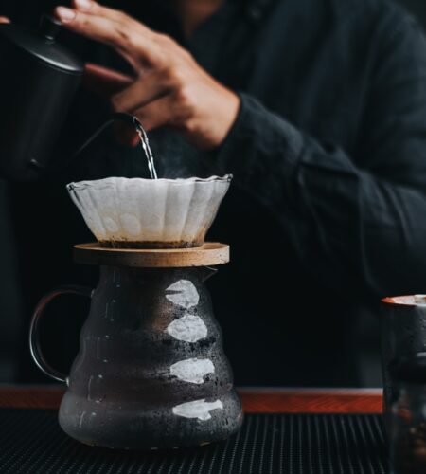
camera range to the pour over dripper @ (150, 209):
846 millimetres.
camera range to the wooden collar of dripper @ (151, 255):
834 millimetres.
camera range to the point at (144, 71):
1058 millimetres.
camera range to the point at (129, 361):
849 millimetres.
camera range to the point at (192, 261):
841 millimetres.
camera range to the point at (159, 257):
834 millimetres.
